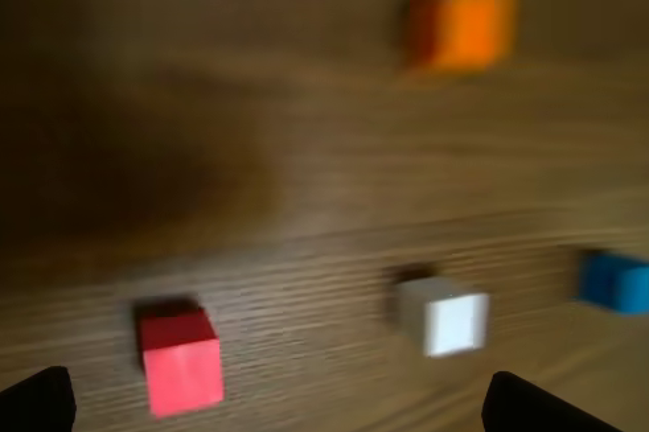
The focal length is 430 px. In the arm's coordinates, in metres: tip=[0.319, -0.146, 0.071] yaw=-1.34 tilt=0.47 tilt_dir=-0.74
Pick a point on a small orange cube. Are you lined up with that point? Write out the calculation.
Small orange cube: at (461, 31)
Where the gripper would land: (209, 291)
Offset right in the image ≈ 0.091 m
Offset up in the image ≈ 0.097 m
Image right, in the arm's axes = (cos(yaw), sin(yaw)) = (cos(-1.34), sin(-1.34)) = (0.229, -0.973)
Image up, in the arm's axes = (-sin(yaw), cos(yaw)) = (0.973, 0.229)
Move = offset right · image right + offset up · image up = 0.091 · (0.229, -0.973) + 0.097 · (0.973, 0.229) = (0.115, -0.066) m
New position = tip + move = (0.319, -0.146) + (0.115, -0.066) = (0.434, -0.212) m
Distance to move = √(0.115² + (-0.066)²) = 0.133 m
Lined up (within 0.02 m)? 0.133 ≥ 0.02, so no
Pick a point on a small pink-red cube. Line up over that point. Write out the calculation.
Small pink-red cube: at (180, 360)
Where the gripper would land: (209, 291)
Offset right in the image ≈ -0.015 m
Offset up in the image ≈ -0.014 m
Image right, in the arm's axes = (cos(yaw), sin(yaw)) = (cos(-1.34), sin(-1.34)) = (0.229, -0.973)
Image up, in the arm's axes = (-sin(yaw), cos(yaw)) = (0.973, 0.229)
Move = offset right · image right + offset up · image up = -0.015 · (0.229, -0.973) + (-0.014) · (0.973, 0.229) = (-0.017, 0.011) m
New position = tip + move = (0.319, -0.146) + (-0.017, 0.011) = (0.302, -0.135) m
Distance to move = √((-0.017)² + 0.011²) = 0.02025 m
Lined up before moving (within 0.02 m)? 0.02025 ≥ 0.02, so no
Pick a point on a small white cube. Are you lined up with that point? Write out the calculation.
Small white cube: at (443, 315)
Where the gripper would land: (209, 291)
Offset right in the image ≈ 0.092 m
Offset up in the image ≈ -0.012 m
Image right, in the arm's axes = (cos(yaw), sin(yaw)) = (cos(-1.34), sin(-1.34)) = (0.229, -0.973)
Image up, in the arm's axes = (-sin(yaw), cos(yaw)) = (0.973, 0.229)
Move = offset right · image right + offset up · image up = 0.092 · (0.229, -0.973) + (-0.012) · (0.973, 0.229) = (0.009, -0.092) m
New position = tip + move = (0.319, -0.146) + (0.009, -0.092) = (0.328, -0.238) m
Distance to move = √(0.009² + (-0.092)²) = 0.092 m
Lined up (within 0.02 m)? 0.092 ≥ 0.02, so no
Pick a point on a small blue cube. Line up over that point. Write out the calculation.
Small blue cube: at (624, 280)
Where the gripper would land: (209, 291)
Offset right in the image ≈ 0.213 m
Offset up in the image ≈ -0.012 m (as if seen from straight overhead; perspective puts the point's pixel above the landing spot)
Image right, in the arm's axes = (cos(yaw), sin(yaw)) = (cos(-1.34), sin(-1.34)) = (0.229, -0.973)
Image up, in the arm's axes = (-sin(yaw), cos(yaw)) = (0.973, 0.229)
Move = offset right · image right + offset up · image up = 0.213 · (0.229, -0.973) + (-0.012) · (0.973, 0.229) = (0.037, -0.210) m
New position = tip + move = (0.319, -0.146) + (0.037, -0.210) = (0.356, -0.356) m
Distance to move = √(0.037² + (-0.210)²) = 0.213 m
Lined up before moving (within 0.02 m)? 0.213 ≥ 0.02, so no
